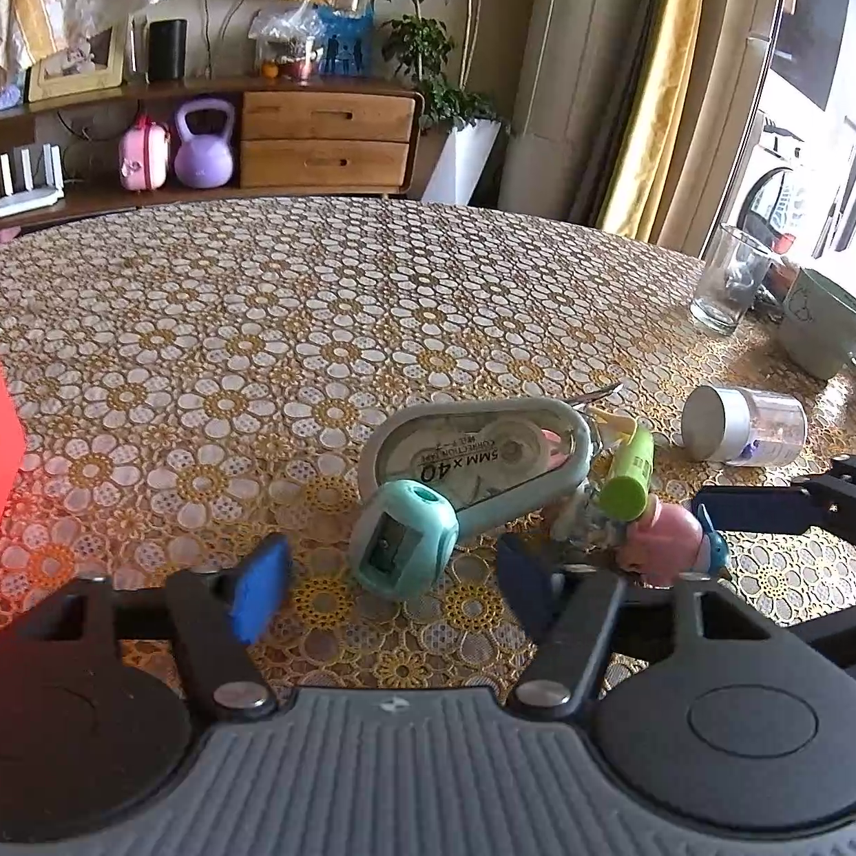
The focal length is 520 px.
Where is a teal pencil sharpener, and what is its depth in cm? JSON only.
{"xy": [407, 527], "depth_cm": 14.2}
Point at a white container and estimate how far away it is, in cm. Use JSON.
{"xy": [733, 425], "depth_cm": 20.6}
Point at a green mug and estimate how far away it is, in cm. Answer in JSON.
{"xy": [828, 326], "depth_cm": 30.5}
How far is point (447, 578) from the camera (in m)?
0.17
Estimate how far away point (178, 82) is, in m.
1.22
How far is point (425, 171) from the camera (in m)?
1.50
